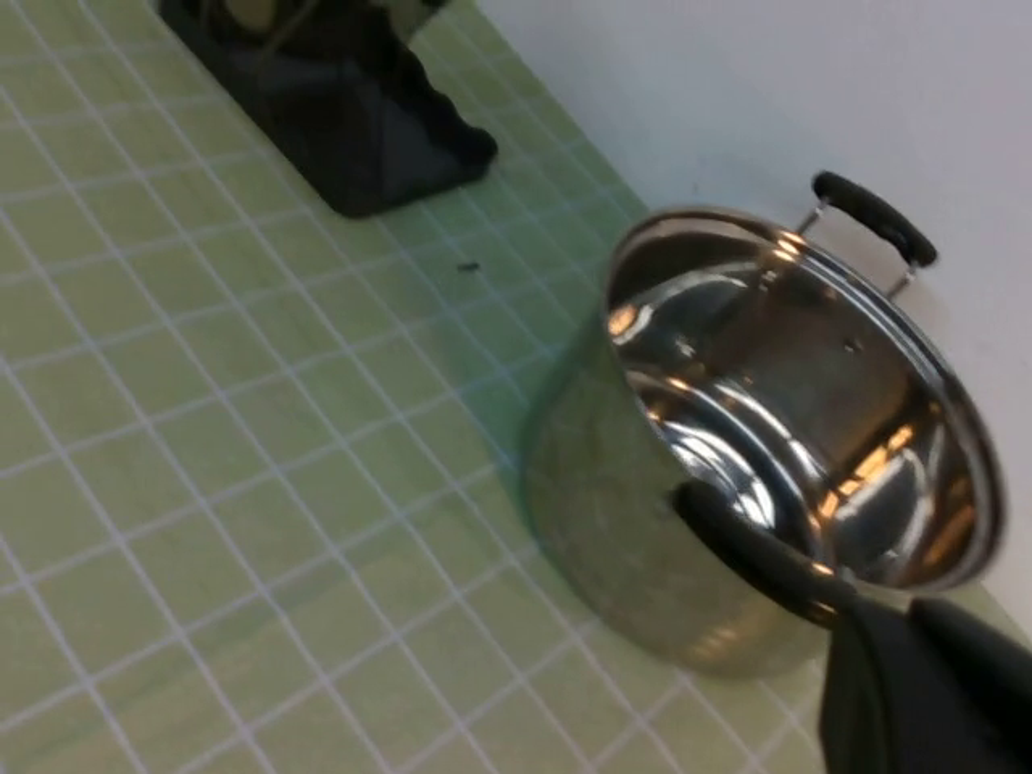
Query: How broad is the steel pot at pixel x=747, y=374, in m? Return JSON.
Result: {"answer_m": 0.242}
Query: What is the distance between the camera and the steel pot at pixel x=747, y=374, in m? Return JSON.
Result: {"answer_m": 0.585}
